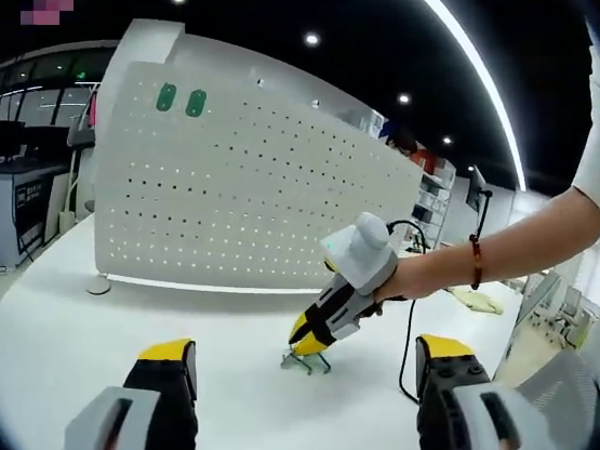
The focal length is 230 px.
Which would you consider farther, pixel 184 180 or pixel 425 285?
pixel 184 180

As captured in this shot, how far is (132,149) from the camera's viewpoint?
267mm

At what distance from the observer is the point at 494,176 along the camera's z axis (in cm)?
397.6

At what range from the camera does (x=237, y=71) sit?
230.2 cm

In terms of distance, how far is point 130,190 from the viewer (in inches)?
11.14

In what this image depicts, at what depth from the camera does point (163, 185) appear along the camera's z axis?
308mm

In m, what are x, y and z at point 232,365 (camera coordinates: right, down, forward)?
(-0.084, 0.173, 0.237)

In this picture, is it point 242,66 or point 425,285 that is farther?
point 242,66

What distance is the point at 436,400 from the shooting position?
50 millimetres

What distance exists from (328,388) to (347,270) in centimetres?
15.8

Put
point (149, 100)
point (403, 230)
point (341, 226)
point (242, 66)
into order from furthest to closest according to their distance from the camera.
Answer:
1. point (242, 66)
2. point (403, 230)
3. point (341, 226)
4. point (149, 100)

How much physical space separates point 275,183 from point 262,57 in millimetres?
2930

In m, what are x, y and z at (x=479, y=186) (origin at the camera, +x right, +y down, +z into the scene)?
(1.690, -0.384, 1.647)

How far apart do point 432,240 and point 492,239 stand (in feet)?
16.164

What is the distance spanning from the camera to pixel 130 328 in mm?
221

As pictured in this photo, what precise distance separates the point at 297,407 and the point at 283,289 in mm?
293

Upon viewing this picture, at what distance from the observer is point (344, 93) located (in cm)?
305.0
